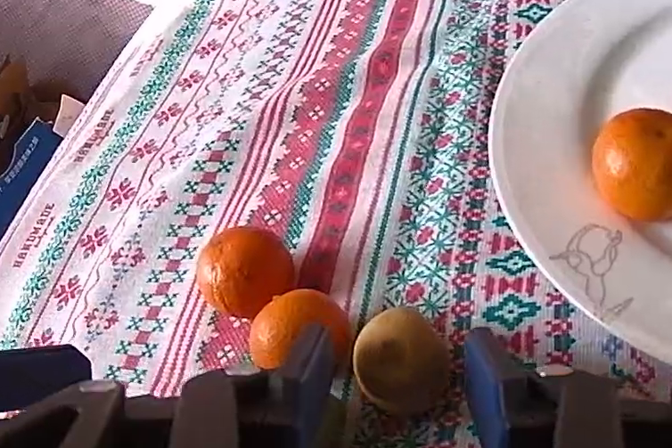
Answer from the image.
Width-wise, the kiwi near (x=401, y=360) comes in at 2.8cm.
The distance of the white plate near (x=582, y=51) from the tablecloth near (x=315, y=51) is about 14.5cm.
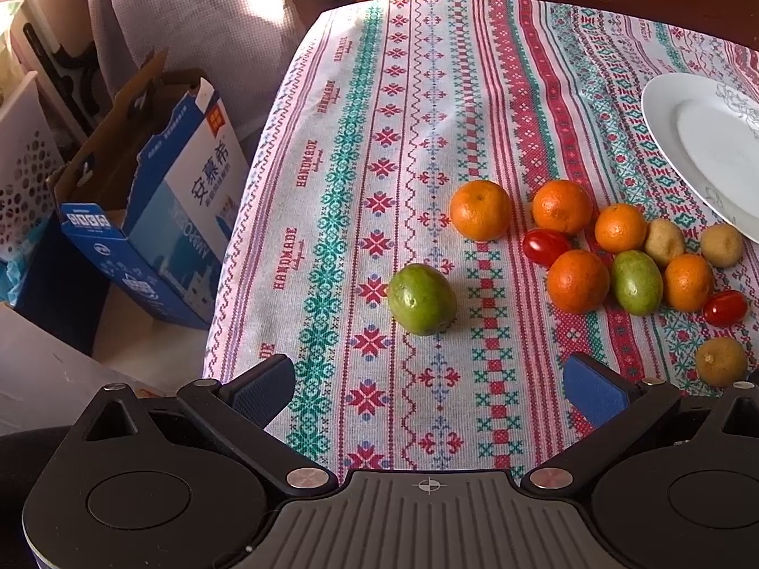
Width-wise, the lone green fruit near (x=422, y=299) comes in at 2.9cm.
The distance of the lone green fruit near (x=422, y=299) from the blue carton near (x=169, y=206) is about 37.8cm.
